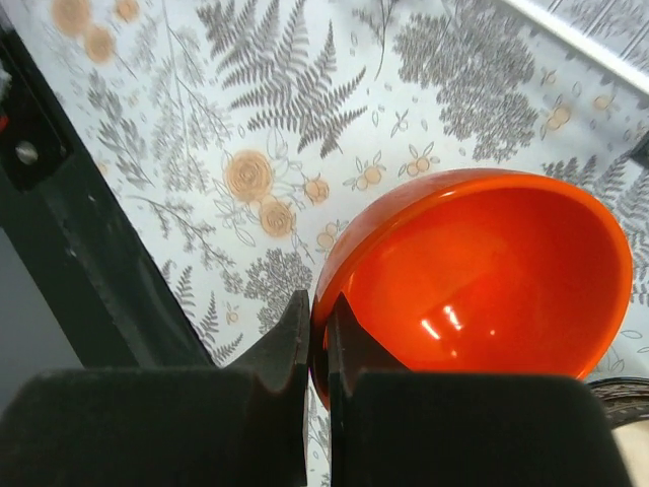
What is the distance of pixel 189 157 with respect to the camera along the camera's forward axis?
12.85 inches

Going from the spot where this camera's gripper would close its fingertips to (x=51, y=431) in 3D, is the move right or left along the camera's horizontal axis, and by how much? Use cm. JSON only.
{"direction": "left", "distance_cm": 2.0}

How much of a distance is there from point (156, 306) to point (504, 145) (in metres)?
0.31

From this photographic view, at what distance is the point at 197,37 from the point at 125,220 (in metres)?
0.17

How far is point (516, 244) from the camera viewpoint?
6.40 inches

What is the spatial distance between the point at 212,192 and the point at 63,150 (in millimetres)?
151

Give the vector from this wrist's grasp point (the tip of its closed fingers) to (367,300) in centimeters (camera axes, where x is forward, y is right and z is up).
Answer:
(2.6, 2.0, -0.4)

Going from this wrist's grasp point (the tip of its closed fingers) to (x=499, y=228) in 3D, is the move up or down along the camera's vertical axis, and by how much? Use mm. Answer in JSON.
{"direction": "up", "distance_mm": 27}

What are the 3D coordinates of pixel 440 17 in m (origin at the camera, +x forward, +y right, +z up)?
(0.274, 0.080, 0.160)

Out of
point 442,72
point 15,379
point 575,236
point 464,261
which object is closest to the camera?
point 575,236

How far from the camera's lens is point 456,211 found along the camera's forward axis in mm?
161

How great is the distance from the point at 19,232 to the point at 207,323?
0.21 metres

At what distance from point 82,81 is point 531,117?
362 mm

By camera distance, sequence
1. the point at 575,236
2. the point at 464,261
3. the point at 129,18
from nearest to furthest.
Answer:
the point at 575,236 → the point at 464,261 → the point at 129,18

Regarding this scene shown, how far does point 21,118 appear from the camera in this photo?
0.35 meters

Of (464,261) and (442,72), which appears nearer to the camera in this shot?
(464,261)

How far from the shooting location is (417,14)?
27.7cm

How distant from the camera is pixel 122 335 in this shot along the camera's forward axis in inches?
14.09

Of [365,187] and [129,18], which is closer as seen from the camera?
[365,187]

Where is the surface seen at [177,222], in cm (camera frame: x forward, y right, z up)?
(33.4, -12.4, 2.1)

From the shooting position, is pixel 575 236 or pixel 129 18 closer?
pixel 575 236

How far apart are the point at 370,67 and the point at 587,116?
15.0 centimetres

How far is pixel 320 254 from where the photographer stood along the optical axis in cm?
31.0

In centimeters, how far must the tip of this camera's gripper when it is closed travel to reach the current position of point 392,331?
4.8

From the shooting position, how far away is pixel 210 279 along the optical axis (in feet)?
1.09

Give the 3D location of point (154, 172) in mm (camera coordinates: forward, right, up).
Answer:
(334, -144, 63)

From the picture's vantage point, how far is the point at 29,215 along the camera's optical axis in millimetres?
368
